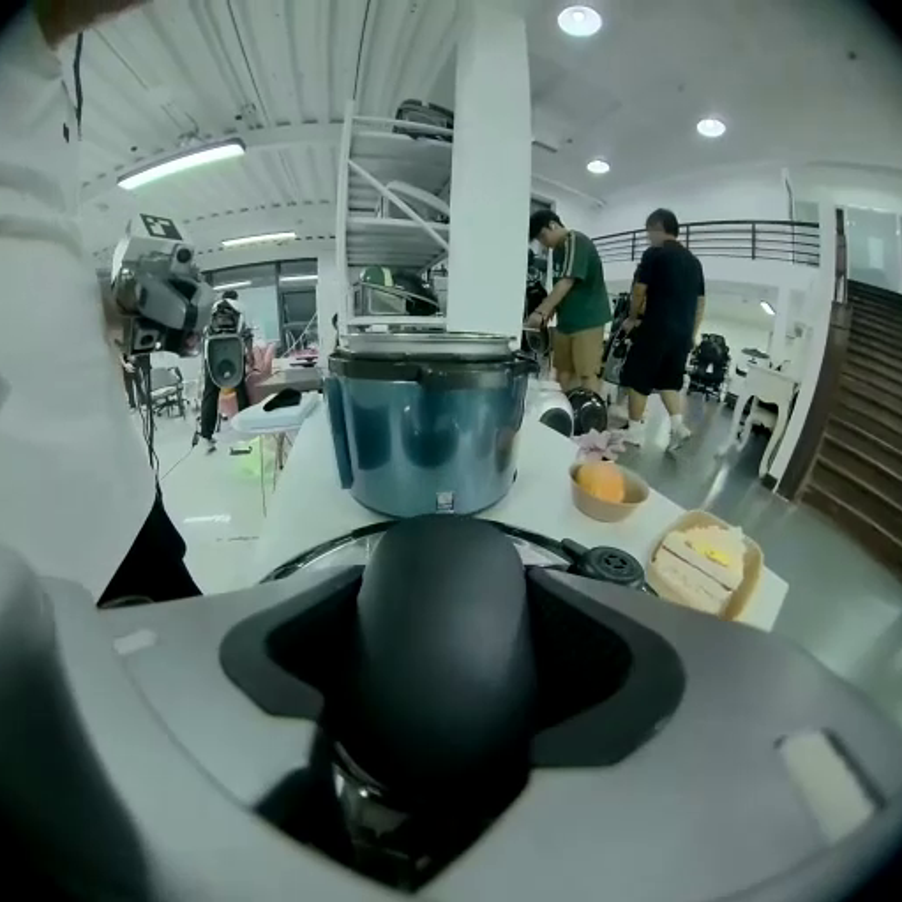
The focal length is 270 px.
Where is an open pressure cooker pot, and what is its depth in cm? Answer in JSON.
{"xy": [426, 424], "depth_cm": 24.5}
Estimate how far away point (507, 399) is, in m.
0.26
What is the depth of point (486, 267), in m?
0.88
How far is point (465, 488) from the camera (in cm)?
28.3
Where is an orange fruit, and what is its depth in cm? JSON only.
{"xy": [602, 481], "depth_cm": 33.0}
